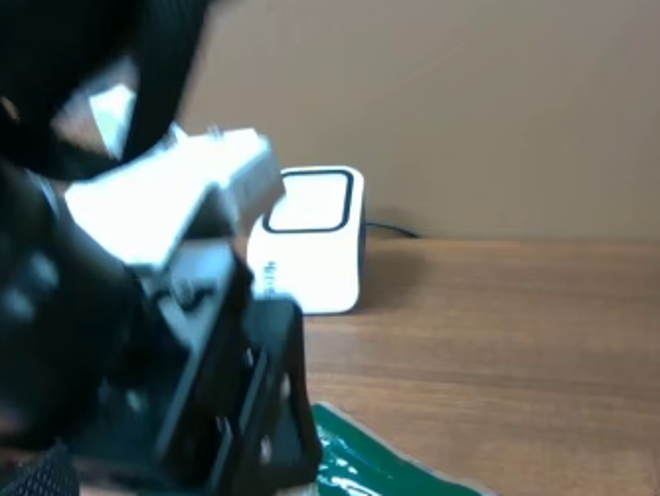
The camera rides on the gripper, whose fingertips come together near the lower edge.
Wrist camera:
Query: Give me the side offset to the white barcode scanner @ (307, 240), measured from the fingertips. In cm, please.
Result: left: 6.6 cm
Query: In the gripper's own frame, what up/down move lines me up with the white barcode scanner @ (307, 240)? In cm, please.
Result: down: 13.3 cm
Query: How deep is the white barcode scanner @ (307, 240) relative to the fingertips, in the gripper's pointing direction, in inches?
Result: 15.5 in
